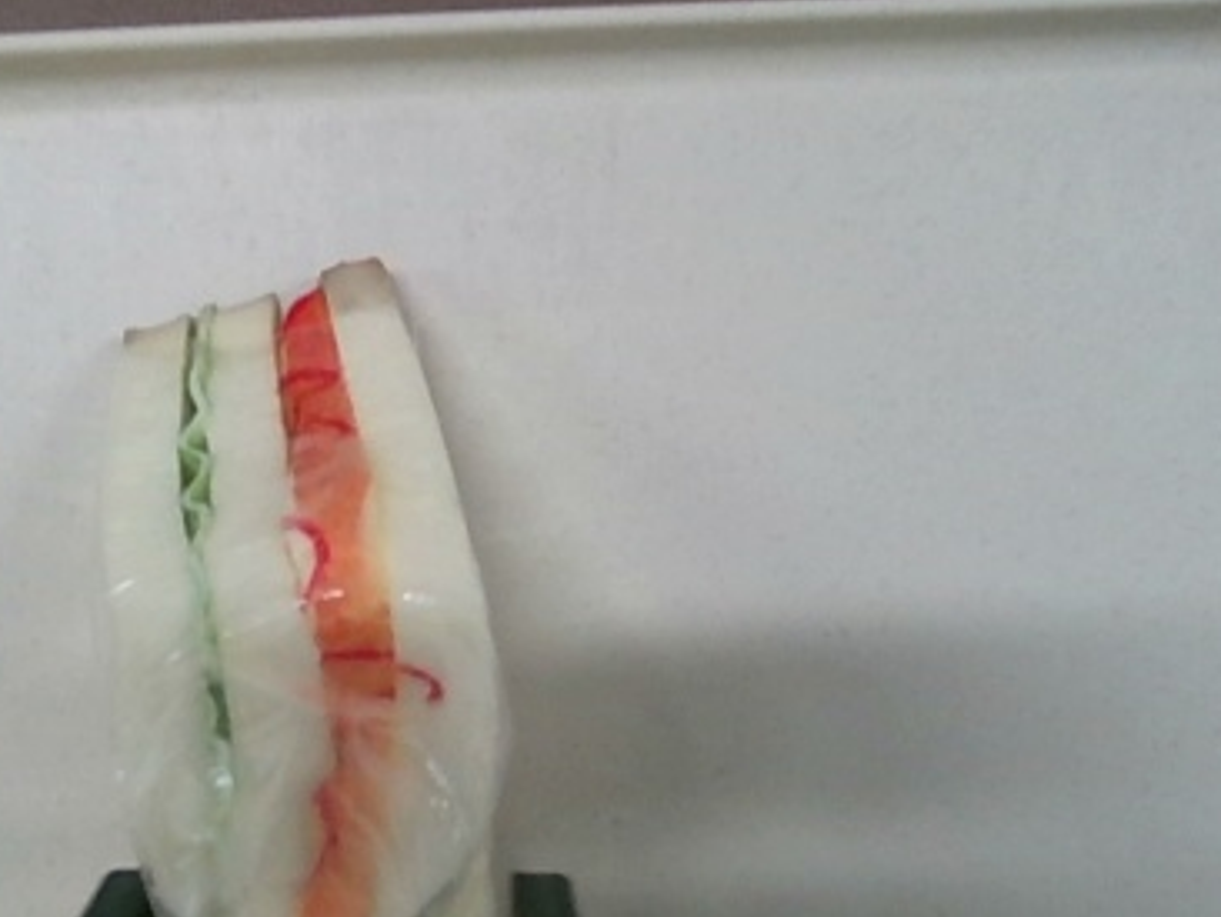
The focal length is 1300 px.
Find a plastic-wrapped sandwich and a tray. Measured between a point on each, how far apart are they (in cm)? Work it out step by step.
Plastic-wrapped sandwich: pixel (308, 711), depth ~ 14.6 cm
Tray: pixel (959, 388), depth ~ 22.2 cm
Difference across the image ~ 11.3 cm
Depth difference = 22.2 - 14.6 = 7.6 cm
Total distance = sqrt(difference across the image**2 + depth difference**2) = sqrt(11.3**2 + 7.6**2) = 13.6 cm
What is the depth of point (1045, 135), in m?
0.220
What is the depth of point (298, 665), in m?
0.148
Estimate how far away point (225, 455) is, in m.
0.168
